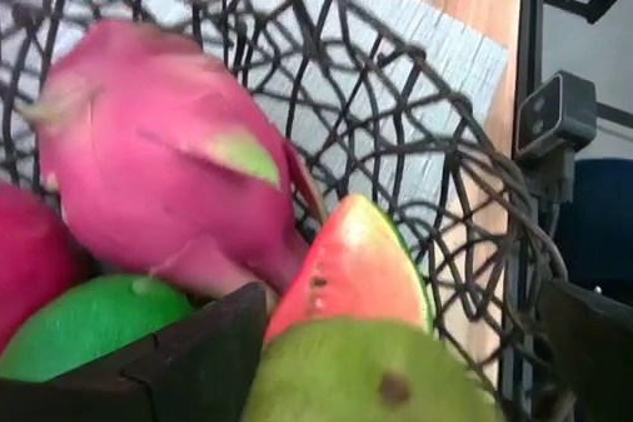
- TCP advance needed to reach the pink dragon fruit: 3.5 centimeters
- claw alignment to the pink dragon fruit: 7.6 centimeters to the left, 3.5 centimeters up
